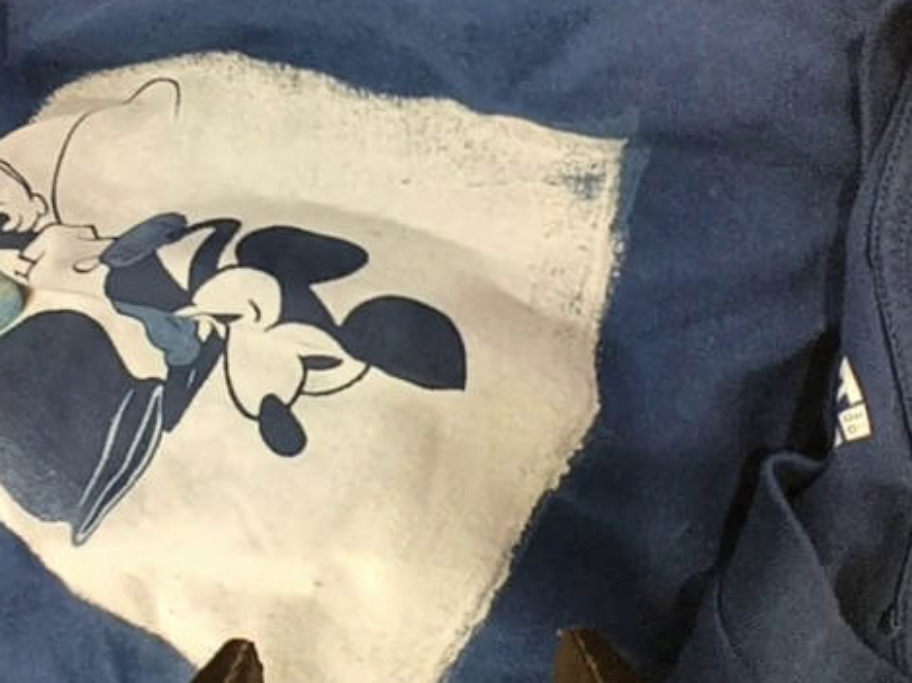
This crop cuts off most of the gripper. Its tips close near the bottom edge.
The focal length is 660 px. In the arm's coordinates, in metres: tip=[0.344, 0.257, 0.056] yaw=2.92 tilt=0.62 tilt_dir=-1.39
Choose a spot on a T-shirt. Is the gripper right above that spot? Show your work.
T-shirt: pixel (500, 228)
Where the gripper would land: (458, 597)
Offset right in the image ~ 0.012 m
Offset up in the image ~ 0.079 m
Image right, in the arm's axes = (cos(yaw), sin(yaw)) = (cos(2.92), sin(2.92)) = (-0.976, 0.220)
Image up, in the arm's axes = (-sin(yaw), cos(yaw)) = (-0.220, -0.976)
Move = offset right * image right + offset up * image up = 0.012 * (-0.976, 0.220) + 0.079 * (-0.220, -0.976) = (-0.029, -0.074) m
Target = tip + move = (0.344, 0.257) + (-0.029, -0.074) = (0.315, 0.183) m
Length of the move = sqrt((-0.029)**2 + (-0.074)**2) = 0.079 m
Lined up (within 0.02 m)? 0.079 >= 0.02, so no
